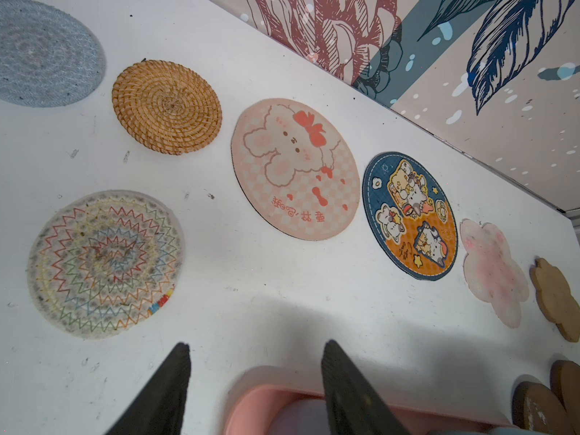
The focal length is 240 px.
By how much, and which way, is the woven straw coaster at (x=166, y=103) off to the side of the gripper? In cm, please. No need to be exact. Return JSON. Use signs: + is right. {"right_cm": -9}
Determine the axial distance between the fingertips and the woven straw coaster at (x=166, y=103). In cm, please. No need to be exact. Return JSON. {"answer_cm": 21}
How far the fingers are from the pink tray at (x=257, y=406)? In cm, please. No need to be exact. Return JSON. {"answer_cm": 14}
